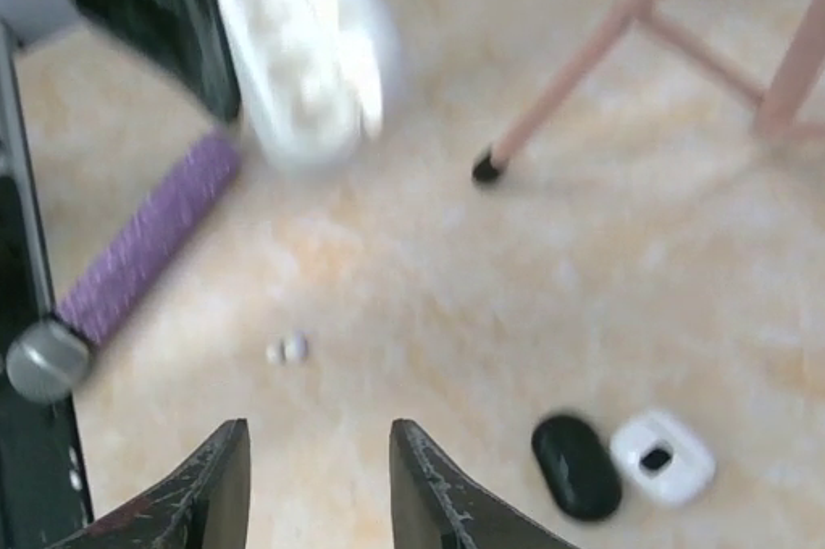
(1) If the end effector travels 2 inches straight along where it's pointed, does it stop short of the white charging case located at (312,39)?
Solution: Yes.
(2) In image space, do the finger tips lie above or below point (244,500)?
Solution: Above.
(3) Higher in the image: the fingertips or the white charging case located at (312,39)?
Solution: The white charging case located at (312,39).
